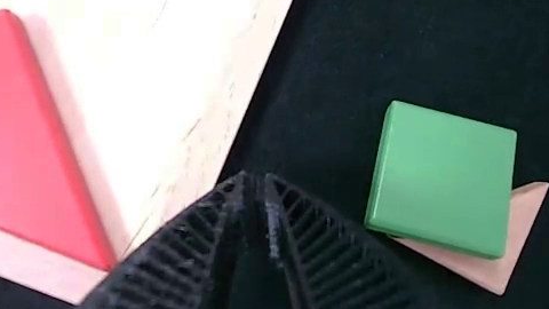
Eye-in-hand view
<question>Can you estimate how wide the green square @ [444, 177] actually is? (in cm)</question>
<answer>My estimate is 3.6 cm.</answer>
